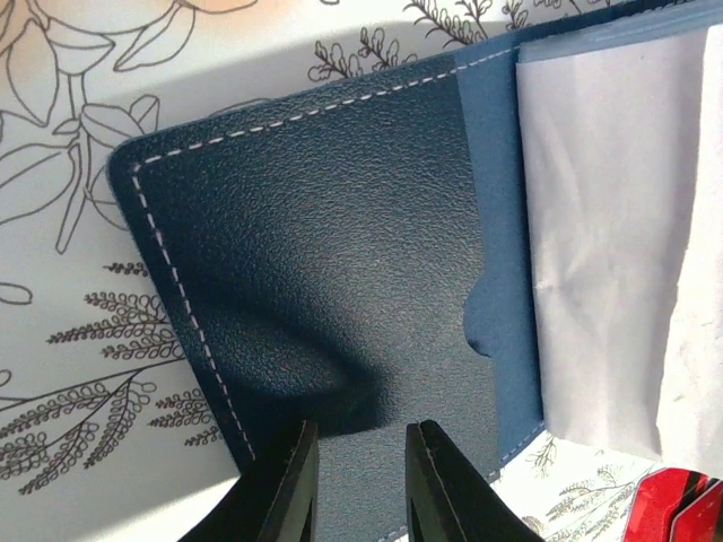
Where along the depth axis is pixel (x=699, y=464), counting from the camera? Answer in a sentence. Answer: Pixel (x=699, y=464) has a depth from the camera of 0.112 metres.
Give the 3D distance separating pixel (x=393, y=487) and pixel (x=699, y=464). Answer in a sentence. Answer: Measured point to point, pixel (x=393, y=487) and pixel (x=699, y=464) are 0.070 metres apart.
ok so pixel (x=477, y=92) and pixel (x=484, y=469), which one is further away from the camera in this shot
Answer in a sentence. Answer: Between pixel (x=484, y=469) and pixel (x=477, y=92), the one that lies farther from the camera is pixel (x=484, y=469).
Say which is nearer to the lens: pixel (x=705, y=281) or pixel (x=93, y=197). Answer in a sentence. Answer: Of pixel (x=705, y=281) and pixel (x=93, y=197), the camera is closer to pixel (x=93, y=197).
